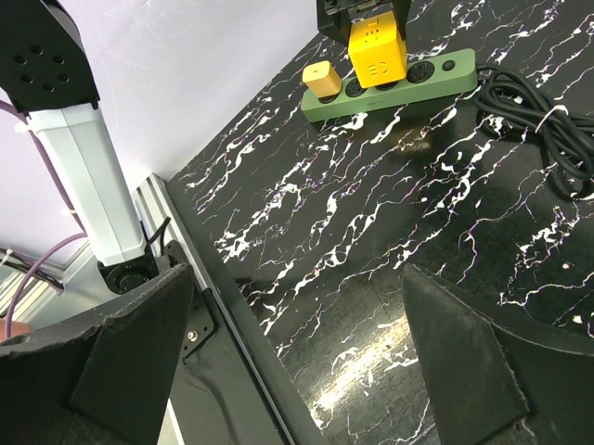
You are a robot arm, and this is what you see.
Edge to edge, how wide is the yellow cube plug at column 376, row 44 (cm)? 6.5
